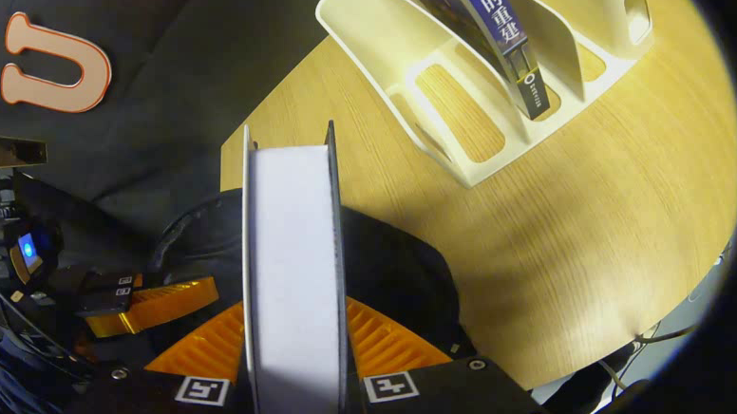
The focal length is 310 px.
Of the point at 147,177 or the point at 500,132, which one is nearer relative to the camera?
the point at 500,132

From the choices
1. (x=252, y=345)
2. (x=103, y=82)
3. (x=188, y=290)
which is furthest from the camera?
(x=103, y=82)

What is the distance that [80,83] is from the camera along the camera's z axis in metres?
0.386

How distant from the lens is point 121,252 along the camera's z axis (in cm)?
57.7

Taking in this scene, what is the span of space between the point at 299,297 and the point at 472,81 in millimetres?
359

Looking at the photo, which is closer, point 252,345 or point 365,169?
point 252,345

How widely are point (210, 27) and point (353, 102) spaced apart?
33.6 centimetres

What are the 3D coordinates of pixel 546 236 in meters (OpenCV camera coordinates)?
(0.172, 0.036, 0.255)

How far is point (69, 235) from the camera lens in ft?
1.472

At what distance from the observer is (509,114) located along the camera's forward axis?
302mm

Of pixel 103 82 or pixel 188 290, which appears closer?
pixel 188 290

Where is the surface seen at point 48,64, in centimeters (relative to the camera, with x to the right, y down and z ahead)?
(-63.4, -32.8, 29.3)

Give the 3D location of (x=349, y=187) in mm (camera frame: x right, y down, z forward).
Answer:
(-27, -31, 438)

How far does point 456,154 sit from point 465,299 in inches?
6.97

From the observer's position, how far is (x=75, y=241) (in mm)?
462

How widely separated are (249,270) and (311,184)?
40 mm

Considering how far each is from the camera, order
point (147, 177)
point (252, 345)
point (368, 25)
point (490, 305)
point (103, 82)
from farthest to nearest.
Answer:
point (147, 177) → point (103, 82) → point (368, 25) → point (490, 305) → point (252, 345)

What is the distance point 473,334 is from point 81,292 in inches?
13.79

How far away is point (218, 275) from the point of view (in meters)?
0.222

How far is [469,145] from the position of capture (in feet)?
1.081

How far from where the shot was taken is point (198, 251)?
0.212m

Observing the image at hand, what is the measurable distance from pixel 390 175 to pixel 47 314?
39.5cm

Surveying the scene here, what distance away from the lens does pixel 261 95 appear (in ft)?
2.225
